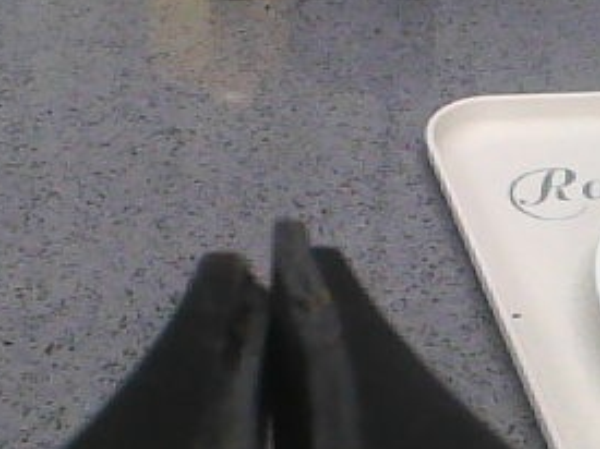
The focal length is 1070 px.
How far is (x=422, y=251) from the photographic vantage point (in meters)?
0.394

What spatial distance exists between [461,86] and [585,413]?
19.2cm

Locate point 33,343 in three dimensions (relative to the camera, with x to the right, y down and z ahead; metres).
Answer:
(-0.085, 0.037, 0.348)

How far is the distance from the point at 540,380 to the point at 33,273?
0.172 metres

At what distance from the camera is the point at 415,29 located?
0.530m

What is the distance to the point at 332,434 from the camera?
87 millimetres

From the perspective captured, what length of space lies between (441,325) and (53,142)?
178 mm

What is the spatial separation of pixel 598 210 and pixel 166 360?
0.345 metres

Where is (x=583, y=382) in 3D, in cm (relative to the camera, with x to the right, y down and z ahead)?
(8.8, 4.8, 34.8)

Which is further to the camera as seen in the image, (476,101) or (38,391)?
(476,101)

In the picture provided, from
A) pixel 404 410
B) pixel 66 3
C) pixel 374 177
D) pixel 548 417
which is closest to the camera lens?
pixel 404 410

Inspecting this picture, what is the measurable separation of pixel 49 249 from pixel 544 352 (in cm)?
17.3

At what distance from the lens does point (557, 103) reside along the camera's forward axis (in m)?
0.461

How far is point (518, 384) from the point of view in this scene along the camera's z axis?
1.137 ft

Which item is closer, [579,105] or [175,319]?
[175,319]

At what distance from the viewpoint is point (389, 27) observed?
1.743 feet

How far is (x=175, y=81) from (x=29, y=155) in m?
0.082

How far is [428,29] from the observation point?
0.531 meters

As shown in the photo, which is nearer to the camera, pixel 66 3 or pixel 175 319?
pixel 175 319

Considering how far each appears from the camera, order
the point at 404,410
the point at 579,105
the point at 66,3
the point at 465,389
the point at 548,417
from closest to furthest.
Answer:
the point at 404,410, the point at 548,417, the point at 465,389, the point at 579,105, the point at 66,3

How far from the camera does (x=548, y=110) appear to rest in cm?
46.1

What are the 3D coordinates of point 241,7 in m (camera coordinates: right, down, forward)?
(-0.030, -0.111, 0.541)

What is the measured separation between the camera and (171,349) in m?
0.098
